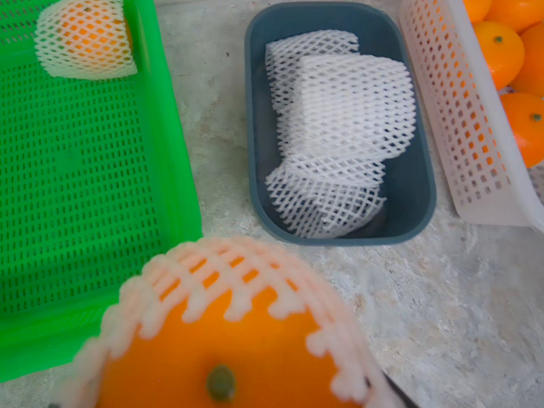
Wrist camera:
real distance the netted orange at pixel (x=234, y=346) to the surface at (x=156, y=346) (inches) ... 0.7
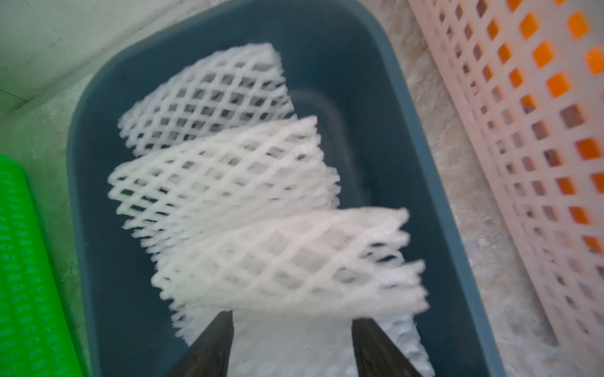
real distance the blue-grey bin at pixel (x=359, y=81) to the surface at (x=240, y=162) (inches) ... 2.9
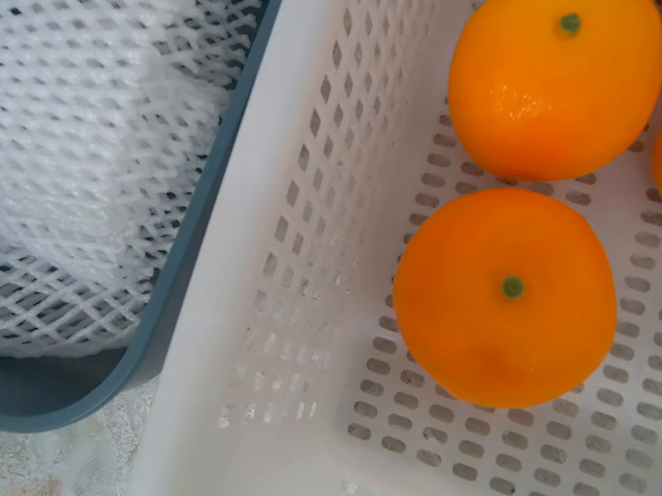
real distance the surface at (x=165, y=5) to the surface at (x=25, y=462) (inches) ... 8.4
